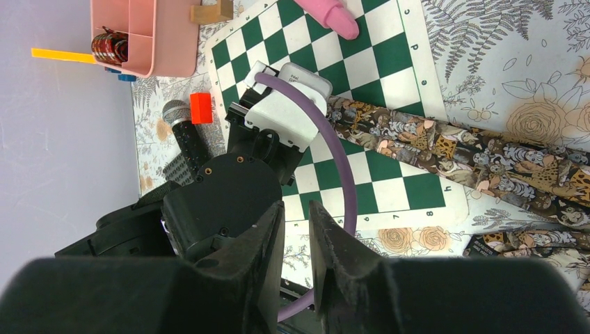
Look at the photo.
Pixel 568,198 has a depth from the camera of twenty-four centimetres.
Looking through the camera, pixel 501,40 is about twenty-six centimetres away.
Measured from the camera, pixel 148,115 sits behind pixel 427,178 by thirty-three centimetres.
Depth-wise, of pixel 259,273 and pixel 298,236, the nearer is pixel 259,273.
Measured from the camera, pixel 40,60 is sixty-one centimetres away.
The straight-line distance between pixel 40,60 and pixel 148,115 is twenty-four centimetres.
